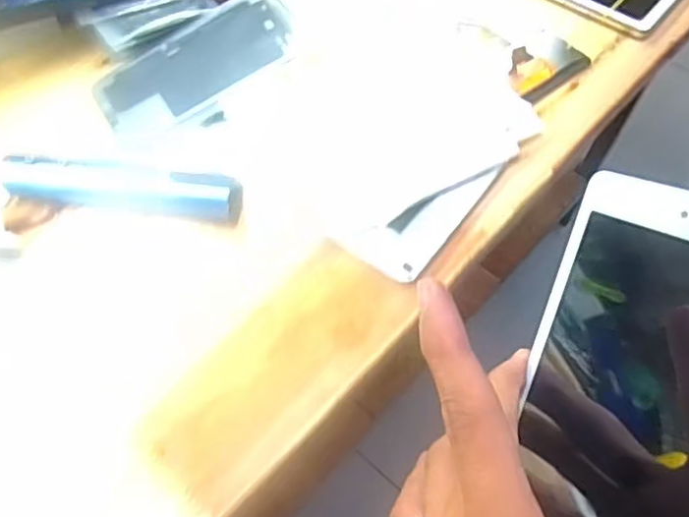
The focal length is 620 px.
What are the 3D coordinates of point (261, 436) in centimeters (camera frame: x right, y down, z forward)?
(-4.4, 9.4, 32.4)

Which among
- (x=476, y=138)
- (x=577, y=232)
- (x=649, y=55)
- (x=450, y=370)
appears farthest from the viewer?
(x=649, y=55)

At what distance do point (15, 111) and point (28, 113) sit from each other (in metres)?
0.010

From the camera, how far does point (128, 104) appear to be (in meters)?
0.428

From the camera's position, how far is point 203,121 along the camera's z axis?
16.53 inches

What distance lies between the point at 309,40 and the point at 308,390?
0.846 ft

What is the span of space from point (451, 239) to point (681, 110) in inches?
43.05

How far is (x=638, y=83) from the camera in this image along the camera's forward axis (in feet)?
1.504

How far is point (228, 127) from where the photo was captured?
419 millimetres

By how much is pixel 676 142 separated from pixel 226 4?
110.1 cm

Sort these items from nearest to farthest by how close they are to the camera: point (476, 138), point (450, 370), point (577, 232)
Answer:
point (450, 370) → point (577, 232) → point (476, 138)

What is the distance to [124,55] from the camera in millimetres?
442

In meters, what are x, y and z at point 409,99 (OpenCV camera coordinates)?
(0.046, -0.113, 0.440)

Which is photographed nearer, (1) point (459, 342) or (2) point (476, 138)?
(1) point (459, 342)

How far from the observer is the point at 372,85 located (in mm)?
444

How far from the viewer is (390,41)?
46.6cm

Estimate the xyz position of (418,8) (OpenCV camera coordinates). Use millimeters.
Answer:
(57, -195, 483)

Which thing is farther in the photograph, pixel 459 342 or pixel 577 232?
pixel 577 232

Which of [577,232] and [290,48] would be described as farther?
[290,48]

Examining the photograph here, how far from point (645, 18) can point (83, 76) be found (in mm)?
429

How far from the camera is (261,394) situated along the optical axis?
33.7 centimetres

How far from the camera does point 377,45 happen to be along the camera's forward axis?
46.2 cm

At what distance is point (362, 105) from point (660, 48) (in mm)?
235
